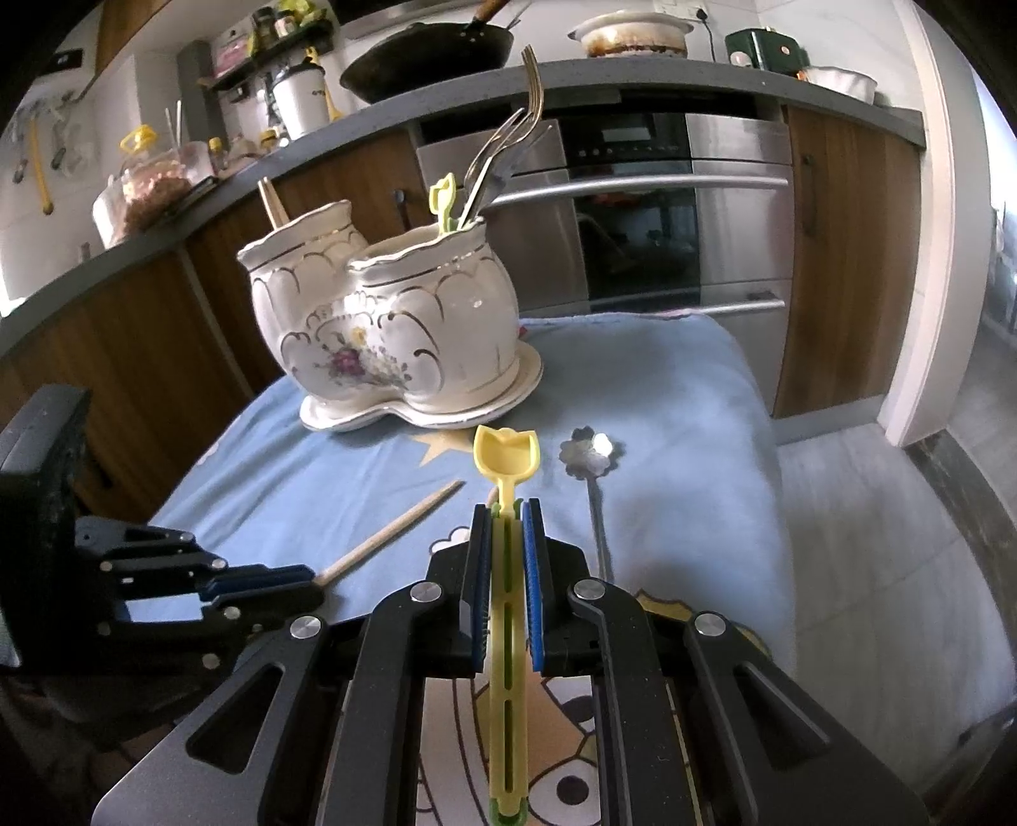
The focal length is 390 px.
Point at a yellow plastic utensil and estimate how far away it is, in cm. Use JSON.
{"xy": [507, 483], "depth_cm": 13.5}
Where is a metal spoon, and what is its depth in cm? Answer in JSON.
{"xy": [590, 474], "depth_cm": 19.2}
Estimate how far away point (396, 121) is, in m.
0.394
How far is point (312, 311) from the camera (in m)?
0.200
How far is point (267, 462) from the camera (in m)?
0.261
